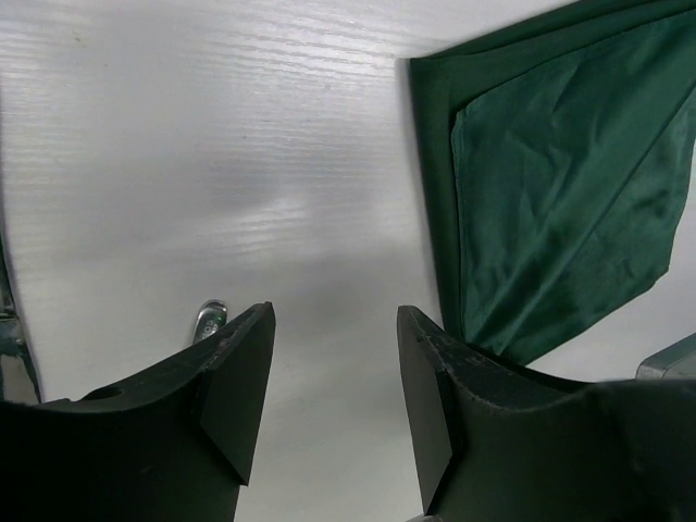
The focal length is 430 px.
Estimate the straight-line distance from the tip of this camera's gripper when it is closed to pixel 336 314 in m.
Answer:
0.09

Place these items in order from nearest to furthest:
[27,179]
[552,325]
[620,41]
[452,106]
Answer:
[27,179] → [452,106] → [620,41] → [552,325]

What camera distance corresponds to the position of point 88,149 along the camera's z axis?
154 mm

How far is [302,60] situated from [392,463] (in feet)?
0.88

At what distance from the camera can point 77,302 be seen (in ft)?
0.56

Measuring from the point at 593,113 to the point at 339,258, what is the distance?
18.6 centimetres

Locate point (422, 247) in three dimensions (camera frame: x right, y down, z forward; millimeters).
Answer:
(41, -11, 243)

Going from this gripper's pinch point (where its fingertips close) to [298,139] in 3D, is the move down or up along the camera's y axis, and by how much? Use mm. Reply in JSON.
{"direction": "up", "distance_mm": 73}

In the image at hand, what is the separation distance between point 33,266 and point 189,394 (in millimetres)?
111

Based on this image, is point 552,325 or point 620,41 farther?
point 552,325

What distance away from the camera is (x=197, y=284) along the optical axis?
0.19 meters

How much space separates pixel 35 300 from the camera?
0.538ft

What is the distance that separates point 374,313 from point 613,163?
0.20 meters

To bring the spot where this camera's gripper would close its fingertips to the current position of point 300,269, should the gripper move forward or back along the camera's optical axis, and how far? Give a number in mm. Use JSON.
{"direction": "forward", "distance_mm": 63}

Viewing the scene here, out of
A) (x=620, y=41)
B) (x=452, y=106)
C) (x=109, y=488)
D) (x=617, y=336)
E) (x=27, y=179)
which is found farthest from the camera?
(x=617, y=336)

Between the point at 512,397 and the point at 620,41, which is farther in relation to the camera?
the point at 620,41

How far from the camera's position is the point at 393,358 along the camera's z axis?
26.6 centimetres

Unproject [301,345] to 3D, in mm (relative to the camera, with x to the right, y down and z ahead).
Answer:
(-27, 42, 231)

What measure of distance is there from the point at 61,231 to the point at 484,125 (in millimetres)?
203

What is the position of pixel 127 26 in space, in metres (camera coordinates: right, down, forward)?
(-0.077, -0.083, 0.146)

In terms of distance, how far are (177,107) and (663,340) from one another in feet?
1.64

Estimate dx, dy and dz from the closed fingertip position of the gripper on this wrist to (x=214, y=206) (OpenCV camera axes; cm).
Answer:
(-5.3, -4.2, 3.3)

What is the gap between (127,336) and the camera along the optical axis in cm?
18.6

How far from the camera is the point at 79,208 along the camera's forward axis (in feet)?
0.52

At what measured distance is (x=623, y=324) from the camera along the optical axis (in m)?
0.39

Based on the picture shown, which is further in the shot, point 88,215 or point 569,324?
point 569,324

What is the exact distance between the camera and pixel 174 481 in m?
0.09
